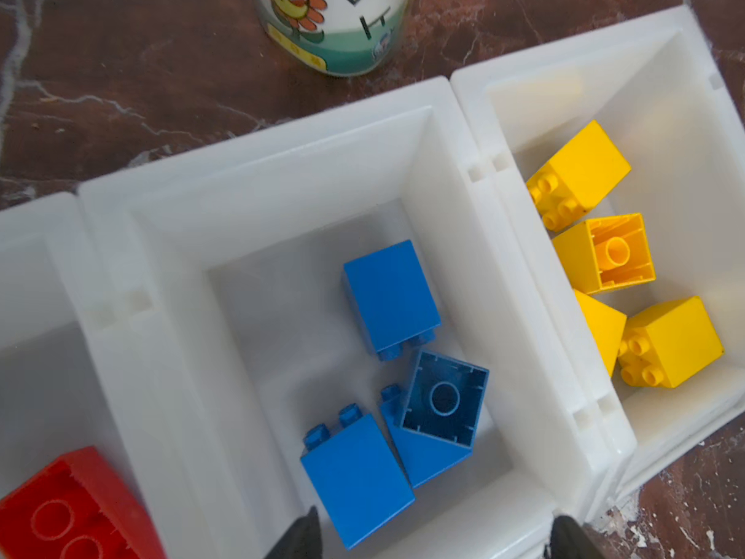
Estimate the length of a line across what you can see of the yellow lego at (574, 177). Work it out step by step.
Physical size ≈ 3.2 cm
Opposite edges: (554, 155), (598, 203)
Size in pixels = √((598 - 554)² + (203 - 155)²) = 65 px
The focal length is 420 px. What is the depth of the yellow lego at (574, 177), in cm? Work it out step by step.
Distance from the camera = focal length × physical size / size in pixels = 420 × 3.2 / 65 = 20.7 cm
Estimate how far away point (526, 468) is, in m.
0.198
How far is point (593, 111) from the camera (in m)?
0.229
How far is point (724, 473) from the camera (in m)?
0.246
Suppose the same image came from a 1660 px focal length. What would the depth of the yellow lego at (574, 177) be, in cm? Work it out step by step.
Distance from the camera = focal length × physical size / size in pixels = 1660 × 3.2 / 65 = 81.7 cm
